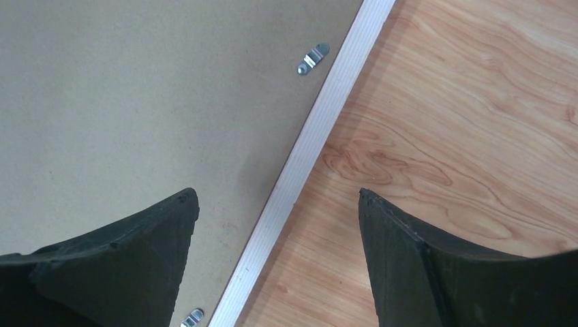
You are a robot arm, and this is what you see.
**Question:** I need to line up with the small metal clip at (320, 51). How far sideways?
**Answer:** right by 2.6 centimetres

**Question:** how far is the small metal clip at (320, 51) in front of gripper along the direction its pointing
**Answer:** 8.3 centimetres

